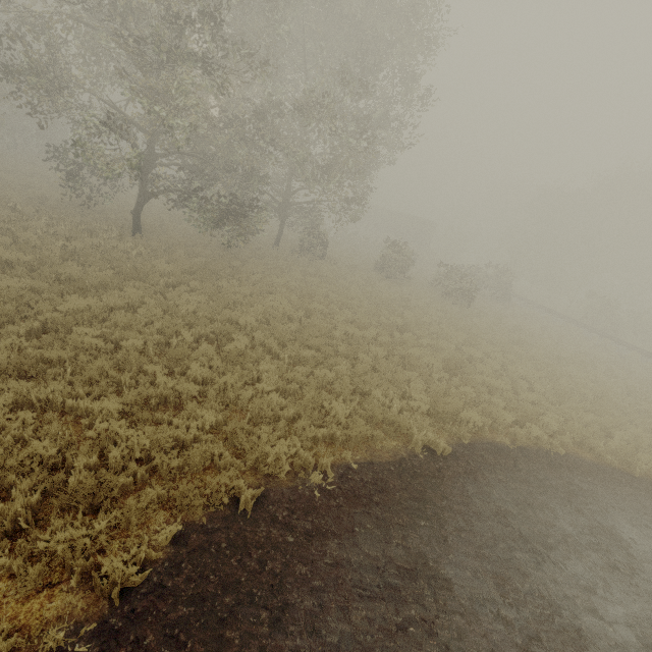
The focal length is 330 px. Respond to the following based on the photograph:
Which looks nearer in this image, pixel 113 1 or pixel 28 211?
pixel 113 1

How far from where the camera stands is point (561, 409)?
1124 cm

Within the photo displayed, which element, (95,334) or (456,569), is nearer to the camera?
(456,569)

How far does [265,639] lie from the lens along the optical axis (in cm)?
394

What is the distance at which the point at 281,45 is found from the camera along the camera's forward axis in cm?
1747

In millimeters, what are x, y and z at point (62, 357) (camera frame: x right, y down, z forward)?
(-5566, 657, 6891)

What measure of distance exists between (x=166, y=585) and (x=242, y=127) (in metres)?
16.7

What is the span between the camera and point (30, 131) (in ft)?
104

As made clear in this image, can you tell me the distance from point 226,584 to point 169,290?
1012cm

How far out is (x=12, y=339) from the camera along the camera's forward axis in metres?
7.39

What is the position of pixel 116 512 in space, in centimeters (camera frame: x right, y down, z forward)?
(-289, 258, 451)

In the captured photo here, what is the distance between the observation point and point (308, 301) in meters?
13.8

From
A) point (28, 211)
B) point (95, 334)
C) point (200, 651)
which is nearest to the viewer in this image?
point (200, 651)

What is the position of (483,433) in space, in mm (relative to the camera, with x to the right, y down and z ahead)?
(4500, 3073, 9320)

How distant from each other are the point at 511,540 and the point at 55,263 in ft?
49.6

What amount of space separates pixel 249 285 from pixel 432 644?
1257 centimetres

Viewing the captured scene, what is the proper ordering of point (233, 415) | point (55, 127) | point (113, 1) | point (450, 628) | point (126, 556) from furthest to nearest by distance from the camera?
point (55, 127), point (113, 1), point (233, 415), point (450, 628), point (126, 556)

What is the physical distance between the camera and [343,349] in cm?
1111

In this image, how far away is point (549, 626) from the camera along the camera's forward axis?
5.04 meters

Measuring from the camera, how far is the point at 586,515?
7.52 metres

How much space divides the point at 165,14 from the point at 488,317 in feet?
74.2

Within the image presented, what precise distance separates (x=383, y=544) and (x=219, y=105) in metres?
19.2
